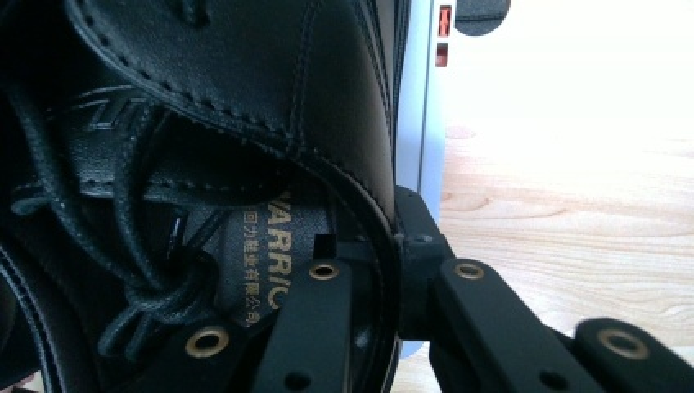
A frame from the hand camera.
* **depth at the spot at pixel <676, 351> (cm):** 30
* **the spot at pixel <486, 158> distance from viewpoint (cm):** 31
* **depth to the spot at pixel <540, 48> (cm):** 29
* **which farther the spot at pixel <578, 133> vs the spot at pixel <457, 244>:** spot at pixel <457, 244>
